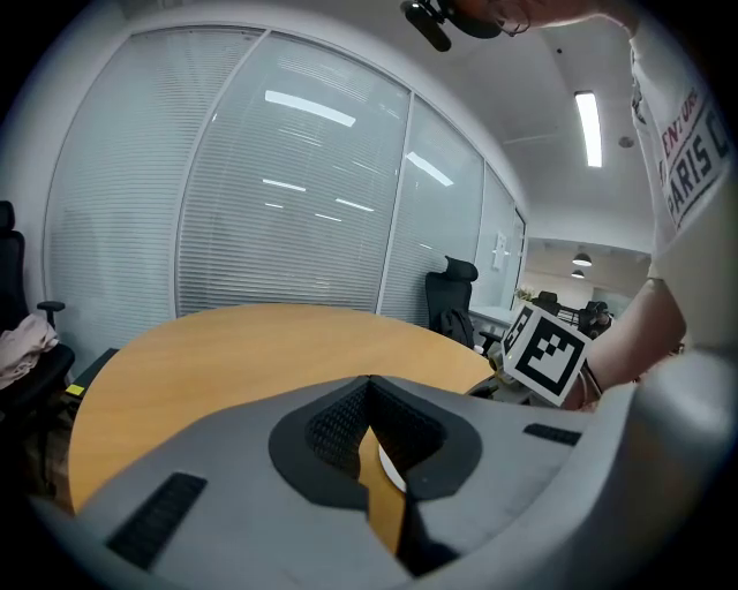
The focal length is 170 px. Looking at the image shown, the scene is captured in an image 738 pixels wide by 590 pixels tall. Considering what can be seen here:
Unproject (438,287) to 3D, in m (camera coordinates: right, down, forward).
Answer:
(0.520, -0.034, 1.223)

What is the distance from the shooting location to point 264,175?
0.631 m

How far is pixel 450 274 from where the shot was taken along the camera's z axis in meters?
1.174

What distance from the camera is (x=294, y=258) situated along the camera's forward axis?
790 mm

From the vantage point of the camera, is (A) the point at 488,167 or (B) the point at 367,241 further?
(A) the point at 488,167

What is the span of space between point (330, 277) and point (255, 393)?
2.331 ft

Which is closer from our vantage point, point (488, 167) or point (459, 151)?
point (459, 151)

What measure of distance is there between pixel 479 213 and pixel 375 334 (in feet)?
5.608

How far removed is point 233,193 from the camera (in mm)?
584

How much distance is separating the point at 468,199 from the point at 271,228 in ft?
5.348

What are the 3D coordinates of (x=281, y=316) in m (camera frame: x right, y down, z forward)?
(-0.330, 0.093, 0.625)

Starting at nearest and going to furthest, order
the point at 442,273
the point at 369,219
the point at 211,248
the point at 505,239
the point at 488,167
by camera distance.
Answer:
1. the point at 211,248
2. the point at 369,219
3. the point at 442,273
4. the point at 488,167
5. the point at 505,239

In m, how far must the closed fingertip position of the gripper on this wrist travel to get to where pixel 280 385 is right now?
0.256

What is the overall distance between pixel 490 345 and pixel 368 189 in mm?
1281

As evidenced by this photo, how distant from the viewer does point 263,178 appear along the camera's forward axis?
2.068 ft

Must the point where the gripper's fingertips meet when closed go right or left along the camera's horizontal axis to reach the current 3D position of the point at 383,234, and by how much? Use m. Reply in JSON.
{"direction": "right", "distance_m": 0.084}

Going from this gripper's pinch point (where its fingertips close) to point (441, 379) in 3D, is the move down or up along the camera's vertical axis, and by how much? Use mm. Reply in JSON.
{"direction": "down", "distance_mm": 152}

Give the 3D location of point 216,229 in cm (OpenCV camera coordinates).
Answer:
(-65.3, -26.9, 58.5)

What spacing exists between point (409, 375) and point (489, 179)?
227.5cm

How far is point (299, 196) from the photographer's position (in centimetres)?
73.2

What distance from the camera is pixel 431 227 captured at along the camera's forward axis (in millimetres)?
1192

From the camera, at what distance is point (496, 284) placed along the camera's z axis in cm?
204.2

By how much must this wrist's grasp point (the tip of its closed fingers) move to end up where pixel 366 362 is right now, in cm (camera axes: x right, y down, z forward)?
(-1.2, 11.8, 29.6)

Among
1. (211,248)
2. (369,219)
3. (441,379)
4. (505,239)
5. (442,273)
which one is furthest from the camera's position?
(505,239)

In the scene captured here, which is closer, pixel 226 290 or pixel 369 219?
pixel 226 290

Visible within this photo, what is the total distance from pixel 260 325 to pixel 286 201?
0.571 meters

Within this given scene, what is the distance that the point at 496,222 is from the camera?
5.753ft
